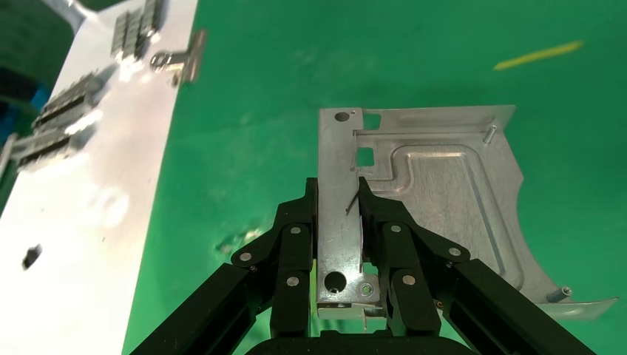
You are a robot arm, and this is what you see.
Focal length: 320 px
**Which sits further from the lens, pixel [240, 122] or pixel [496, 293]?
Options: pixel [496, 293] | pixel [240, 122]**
pixel [240, 122]

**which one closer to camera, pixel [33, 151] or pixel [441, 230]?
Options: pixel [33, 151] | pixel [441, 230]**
pixel [441, 230]

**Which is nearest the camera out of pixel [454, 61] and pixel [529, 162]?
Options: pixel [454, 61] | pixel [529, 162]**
pixel [529, 162]

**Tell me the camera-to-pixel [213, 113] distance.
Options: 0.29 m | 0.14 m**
0.29 m

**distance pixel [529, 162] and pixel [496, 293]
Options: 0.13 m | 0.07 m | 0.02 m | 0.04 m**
0.13 m

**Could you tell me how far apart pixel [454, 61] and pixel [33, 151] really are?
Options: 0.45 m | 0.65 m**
0.65 m

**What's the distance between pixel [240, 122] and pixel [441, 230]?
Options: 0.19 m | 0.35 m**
0.19 m

